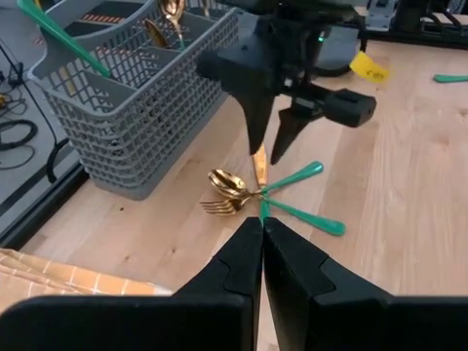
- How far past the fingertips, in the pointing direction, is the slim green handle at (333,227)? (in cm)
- Approximately 21.4 cm
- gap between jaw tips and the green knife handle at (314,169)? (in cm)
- Approximately 32.1 cm
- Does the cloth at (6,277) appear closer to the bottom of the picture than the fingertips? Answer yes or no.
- Yes
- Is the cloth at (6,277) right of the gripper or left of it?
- Left
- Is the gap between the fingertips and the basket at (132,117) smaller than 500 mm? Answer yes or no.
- Yes
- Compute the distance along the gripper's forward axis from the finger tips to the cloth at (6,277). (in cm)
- Approximately 14.2 cm
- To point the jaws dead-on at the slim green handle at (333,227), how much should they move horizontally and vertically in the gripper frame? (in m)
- 0.098 m to the right, 0.115 m down
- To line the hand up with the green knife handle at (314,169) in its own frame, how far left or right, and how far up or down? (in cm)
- 9.2 cm to the right, 7.4 cm down
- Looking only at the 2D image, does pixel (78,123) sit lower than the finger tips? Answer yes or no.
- No
